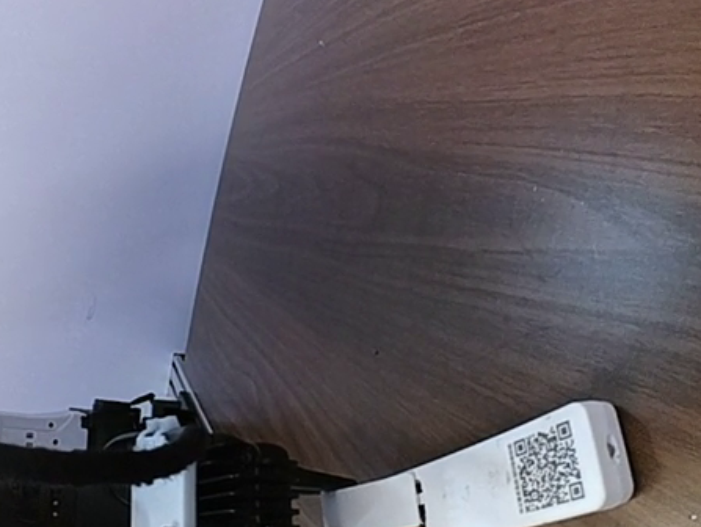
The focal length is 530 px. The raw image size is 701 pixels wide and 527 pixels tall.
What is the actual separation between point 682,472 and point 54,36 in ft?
2.650

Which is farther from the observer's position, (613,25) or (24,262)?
(24,262)

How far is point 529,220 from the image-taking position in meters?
0.214

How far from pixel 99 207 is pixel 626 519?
0.716 metres

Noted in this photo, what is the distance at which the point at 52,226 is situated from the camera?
0.662 meters

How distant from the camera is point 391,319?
11.43 inches

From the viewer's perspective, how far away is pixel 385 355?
29.0cm

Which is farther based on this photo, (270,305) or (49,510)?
(270,305)

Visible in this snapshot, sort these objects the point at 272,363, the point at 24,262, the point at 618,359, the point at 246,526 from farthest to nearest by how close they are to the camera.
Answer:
the point at 24,262 → the point at 272,363 → the point at 618,359 → the point at 246,526

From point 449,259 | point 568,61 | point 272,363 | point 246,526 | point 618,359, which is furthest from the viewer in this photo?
point 272,363

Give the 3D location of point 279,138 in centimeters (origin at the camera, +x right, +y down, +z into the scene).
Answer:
(-6.8, -12.3, 51.2)

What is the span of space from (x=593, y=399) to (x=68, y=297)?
0.712 meters

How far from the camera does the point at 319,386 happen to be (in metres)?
0.350

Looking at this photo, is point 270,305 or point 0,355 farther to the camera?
point 0,355

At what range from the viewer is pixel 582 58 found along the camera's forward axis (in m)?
0.196

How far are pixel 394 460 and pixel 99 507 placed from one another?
0.148 meters

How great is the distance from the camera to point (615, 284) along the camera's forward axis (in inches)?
6.73

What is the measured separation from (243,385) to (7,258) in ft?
1.416

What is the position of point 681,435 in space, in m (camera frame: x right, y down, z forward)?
(0.103, 0.051, 0.137)

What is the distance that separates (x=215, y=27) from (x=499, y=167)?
2.043ft

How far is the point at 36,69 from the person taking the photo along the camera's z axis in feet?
2.029

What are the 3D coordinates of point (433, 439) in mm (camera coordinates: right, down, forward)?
(40, 82, 240)

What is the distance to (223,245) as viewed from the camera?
631 mm
